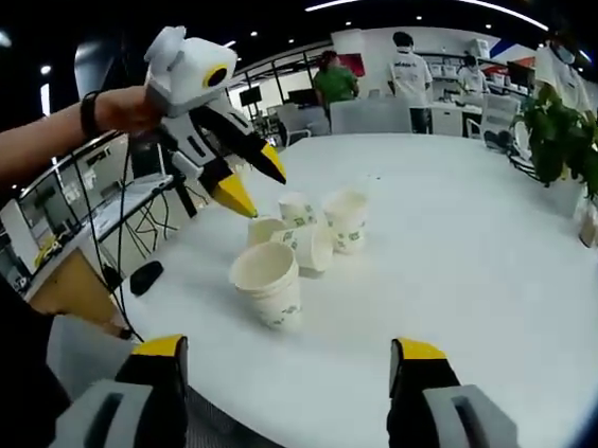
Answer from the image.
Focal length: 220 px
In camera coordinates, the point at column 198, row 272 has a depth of 41 centimeters.
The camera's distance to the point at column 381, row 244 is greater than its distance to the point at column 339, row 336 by 12 centimeters.
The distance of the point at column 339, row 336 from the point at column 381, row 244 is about 18 centimeters.
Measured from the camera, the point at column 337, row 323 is 26 centimeters away.
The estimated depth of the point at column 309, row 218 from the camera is 40 centimeters.
